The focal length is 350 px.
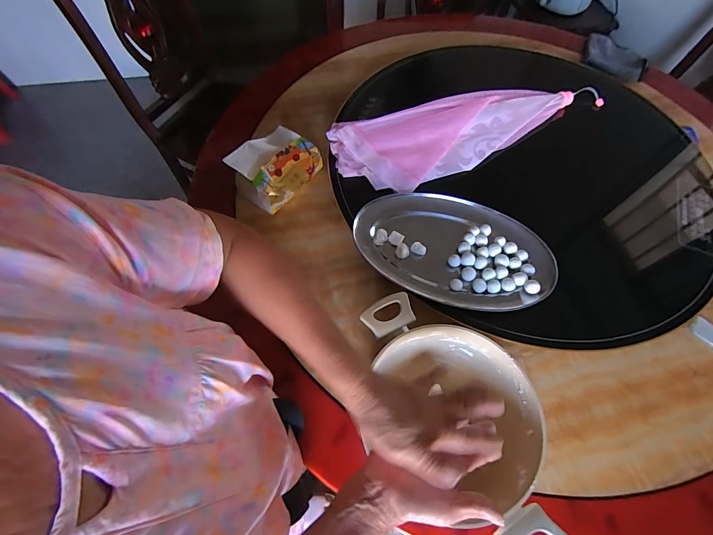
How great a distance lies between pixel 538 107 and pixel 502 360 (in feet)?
1.824

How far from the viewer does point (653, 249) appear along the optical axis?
1.756 metres

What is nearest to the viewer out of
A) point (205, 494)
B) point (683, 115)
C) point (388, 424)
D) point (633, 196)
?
point (205, 494)

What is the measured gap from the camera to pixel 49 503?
0.158 m

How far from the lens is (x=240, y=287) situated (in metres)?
0.333

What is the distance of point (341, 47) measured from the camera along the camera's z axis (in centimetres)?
92.4

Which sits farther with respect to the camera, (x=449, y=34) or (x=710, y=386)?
(x=449, y=34)

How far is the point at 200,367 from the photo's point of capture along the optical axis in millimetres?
262

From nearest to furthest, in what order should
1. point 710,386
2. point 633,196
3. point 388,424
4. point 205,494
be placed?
point 205,494 < point 388,424 < point 710,386 < point 633,196

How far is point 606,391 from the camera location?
21.02 inches

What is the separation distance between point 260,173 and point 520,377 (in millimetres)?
518

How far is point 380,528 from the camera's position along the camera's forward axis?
29.9 cm

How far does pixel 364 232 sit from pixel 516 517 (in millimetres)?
417

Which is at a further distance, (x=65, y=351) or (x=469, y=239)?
(x=469, y=239)

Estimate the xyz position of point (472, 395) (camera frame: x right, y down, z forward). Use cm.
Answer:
(12.3, 13.5, 36.7)

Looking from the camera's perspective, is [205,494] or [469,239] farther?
[469,239]

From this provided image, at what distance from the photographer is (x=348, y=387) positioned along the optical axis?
1.059 feet

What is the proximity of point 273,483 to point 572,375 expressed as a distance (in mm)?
481

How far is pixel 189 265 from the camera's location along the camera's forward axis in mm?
284

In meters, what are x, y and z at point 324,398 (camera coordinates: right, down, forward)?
(-0.048, 0.195, 0.516)

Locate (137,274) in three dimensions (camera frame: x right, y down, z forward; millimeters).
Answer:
(-152, 5, 242)

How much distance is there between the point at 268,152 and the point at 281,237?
158 mm

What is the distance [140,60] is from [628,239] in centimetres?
232.2
